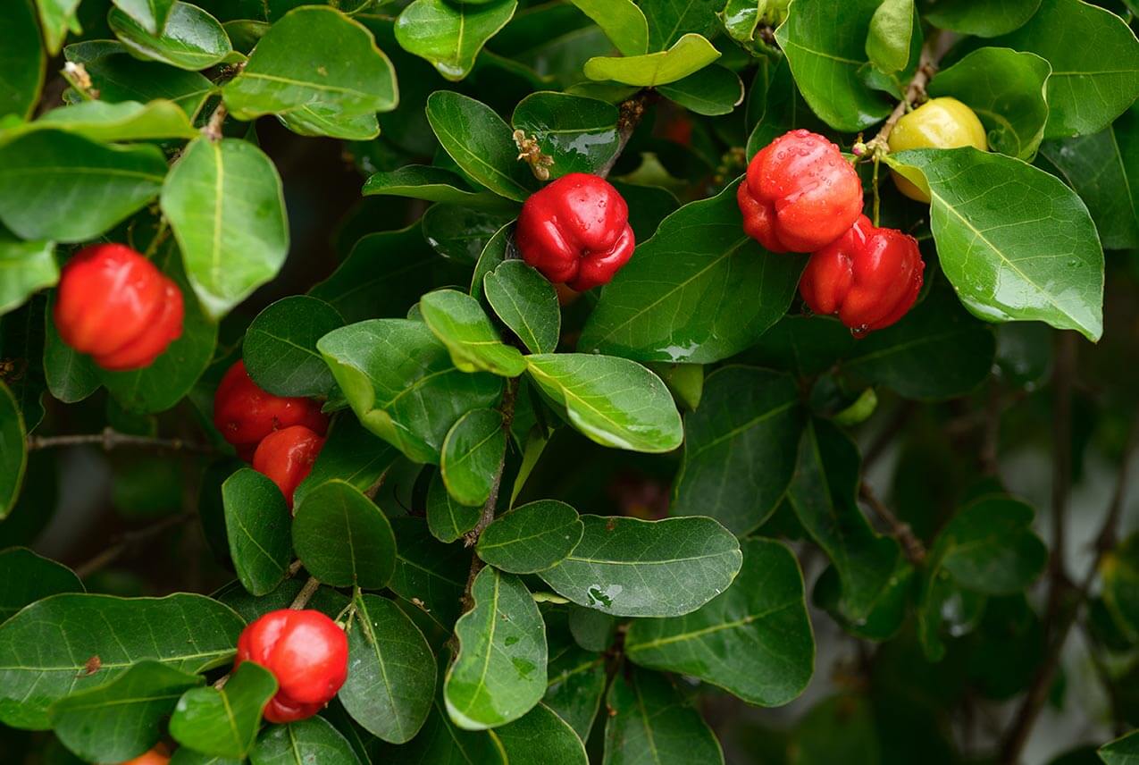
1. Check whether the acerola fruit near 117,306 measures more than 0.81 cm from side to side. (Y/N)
Y.
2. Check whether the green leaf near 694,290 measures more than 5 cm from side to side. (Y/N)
N.
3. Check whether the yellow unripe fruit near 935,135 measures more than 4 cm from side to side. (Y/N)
N.
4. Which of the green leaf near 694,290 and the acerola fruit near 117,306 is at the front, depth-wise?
The acerola fruit.
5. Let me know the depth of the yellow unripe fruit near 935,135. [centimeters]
Approximately 29.3 cm.
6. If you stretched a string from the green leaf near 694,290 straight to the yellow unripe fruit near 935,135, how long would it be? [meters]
Approximately 0.050 m.
